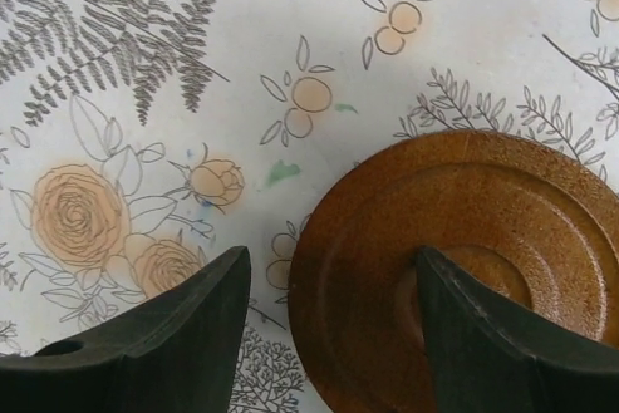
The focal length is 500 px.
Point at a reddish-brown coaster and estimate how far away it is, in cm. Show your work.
Pixel: (514, 209)
Opposite edges: (306, 368), (617, 197)
Size in the image = √((617 - 306)² + (368 - 197)²) = 355 px
True size ≈ 10.9 cm
Distance = focal length × true size / size in the image = 500 × 10.9 / 355 = 15.4 cm
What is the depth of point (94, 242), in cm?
18.0
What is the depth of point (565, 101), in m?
0.143
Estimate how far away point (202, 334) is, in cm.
9.8
